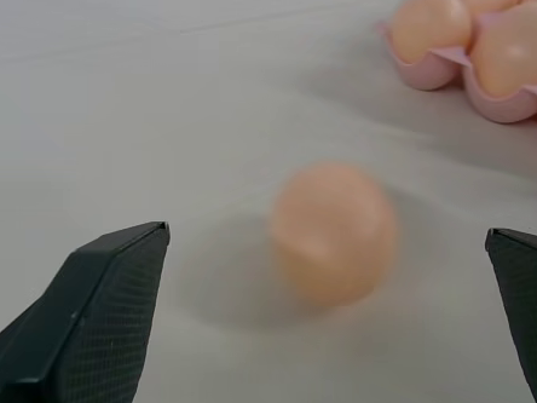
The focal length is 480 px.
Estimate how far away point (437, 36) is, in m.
0.202
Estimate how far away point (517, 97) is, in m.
0.193
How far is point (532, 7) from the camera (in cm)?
19.1
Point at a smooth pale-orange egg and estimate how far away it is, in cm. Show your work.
Location: (432, 18)
Edge pixels: (389, 35), (466, 10)
Size in the image = √((466 − 389)² + (35 − 10)²) = 81 px
Real size ≈ 3.4 cm
Depth = focal length × real size / size in the image = 480 × 3.4 / 81 = 20.1 cm
